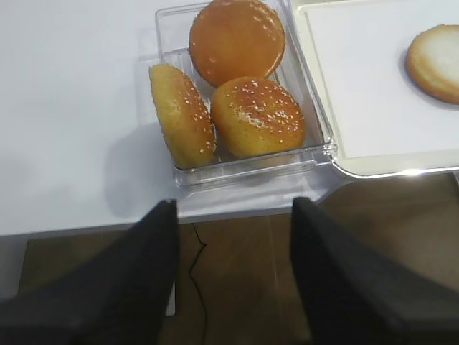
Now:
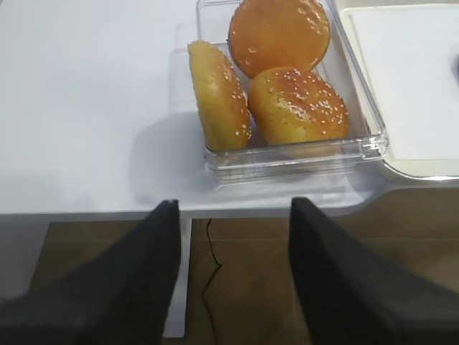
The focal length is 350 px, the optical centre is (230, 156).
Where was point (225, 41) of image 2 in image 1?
[187, 48]
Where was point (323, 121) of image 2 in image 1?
[280, 131]
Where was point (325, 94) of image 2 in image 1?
[281, 103]
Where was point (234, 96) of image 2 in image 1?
[195, 118]
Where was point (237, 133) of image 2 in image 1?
[201, 151]
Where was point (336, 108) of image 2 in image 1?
[291, 116]
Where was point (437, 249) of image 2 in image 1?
[405, 210]
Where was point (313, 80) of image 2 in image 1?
[270, 90]
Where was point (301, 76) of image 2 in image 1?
[258, 88]
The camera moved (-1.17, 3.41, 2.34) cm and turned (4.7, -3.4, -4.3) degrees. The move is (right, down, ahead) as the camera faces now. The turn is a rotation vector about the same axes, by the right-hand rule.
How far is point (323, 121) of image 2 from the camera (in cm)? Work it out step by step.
Match in image 1: (280, 131)
Lens distortion: small
Corrected for the turn = (280, 131) rotated by (-4.7, 3.4, 4.3) degrees = (302, 164)
Shift in y = 164 - 121 = 43 px
Pixels from centre = 164 - 156 = 8 px
Depth = (focal length * move down - pixels from centre * move ahead) / shift = (350 * 3.41 - 8 * 2.34) / 43 = (1193.5 - 18.72) / 43 = 1174.78 / 43 = 27.3 cm
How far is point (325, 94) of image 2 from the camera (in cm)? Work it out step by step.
Match in image 1: (281, 103)
Lens distortion: small
Corrected for the turn = (281, 103) rotated by (-4.7, 3.4, 4.3) degrees = (305, 136)
Shift in y = 136 - 94 = 42 px
Pixels from centre = 136 - 156 = -20 px
Depth = (focal length * move down - pixels from centre * move ahead) / shift = (350 * 3.41 - (-20) * 2.34) / 42 = (1193.5 - (-46.8)) / 42 = 1240.3 / 42 = 29.5 cm
